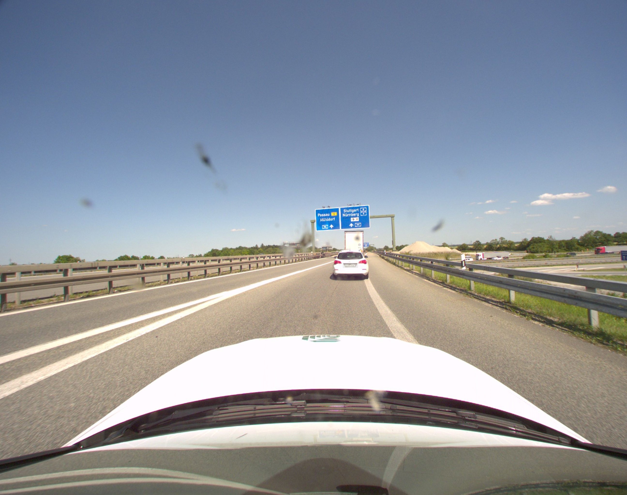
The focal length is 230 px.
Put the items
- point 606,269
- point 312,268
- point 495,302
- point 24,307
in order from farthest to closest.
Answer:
point 606,269 > point 312,268 > point 24,307 > point 495,302

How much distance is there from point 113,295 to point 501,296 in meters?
12.8

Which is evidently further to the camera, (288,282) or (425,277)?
(425,277)

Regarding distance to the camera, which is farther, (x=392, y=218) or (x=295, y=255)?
(x=392, y=218)

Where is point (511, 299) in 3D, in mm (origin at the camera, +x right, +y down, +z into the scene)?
(5354, 1469, 6488)

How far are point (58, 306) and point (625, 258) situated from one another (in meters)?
117

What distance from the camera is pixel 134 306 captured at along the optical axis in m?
6.36

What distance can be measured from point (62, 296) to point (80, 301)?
9.71ft

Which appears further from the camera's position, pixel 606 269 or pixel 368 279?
pixel 606 269

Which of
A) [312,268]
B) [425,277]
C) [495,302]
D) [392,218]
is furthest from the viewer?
[392,218]

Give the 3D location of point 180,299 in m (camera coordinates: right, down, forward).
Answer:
(-4.22, 1.61, 7.23)

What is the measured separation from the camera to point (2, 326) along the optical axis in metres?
4.73

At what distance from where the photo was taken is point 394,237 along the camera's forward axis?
41213 mm

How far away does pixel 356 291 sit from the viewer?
8359 millimetres

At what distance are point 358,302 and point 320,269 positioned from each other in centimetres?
1094

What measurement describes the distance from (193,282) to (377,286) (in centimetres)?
844

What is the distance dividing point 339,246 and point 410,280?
2139cm

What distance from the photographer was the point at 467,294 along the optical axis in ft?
25.6

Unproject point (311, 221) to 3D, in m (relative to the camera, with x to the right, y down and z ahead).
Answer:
(-1.27, -4.58, 44.35)

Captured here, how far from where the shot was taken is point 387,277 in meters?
12.5

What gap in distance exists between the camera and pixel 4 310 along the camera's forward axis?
22.3ft

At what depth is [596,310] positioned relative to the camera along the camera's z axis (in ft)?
13.6

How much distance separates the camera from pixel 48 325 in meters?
4.75
